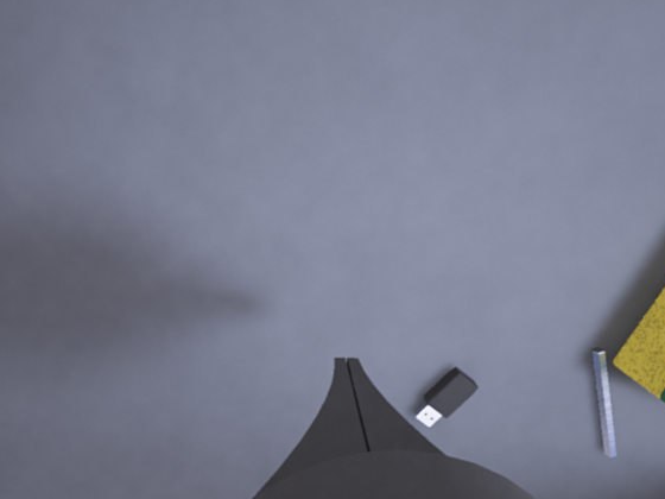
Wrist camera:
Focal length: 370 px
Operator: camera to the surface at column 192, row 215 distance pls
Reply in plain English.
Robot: About 7.9 in.
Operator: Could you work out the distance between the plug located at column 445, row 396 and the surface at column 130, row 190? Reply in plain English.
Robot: About 8.7 in, straight-line.
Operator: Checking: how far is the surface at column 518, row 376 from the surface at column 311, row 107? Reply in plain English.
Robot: Around 8.1 in.
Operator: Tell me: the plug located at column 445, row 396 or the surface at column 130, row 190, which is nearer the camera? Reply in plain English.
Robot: the surface at column 130, row 190
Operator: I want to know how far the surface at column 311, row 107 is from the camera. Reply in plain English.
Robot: It's about 7.4 in away.
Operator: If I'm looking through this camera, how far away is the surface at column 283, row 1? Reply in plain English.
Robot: Approximately 6.9 in.
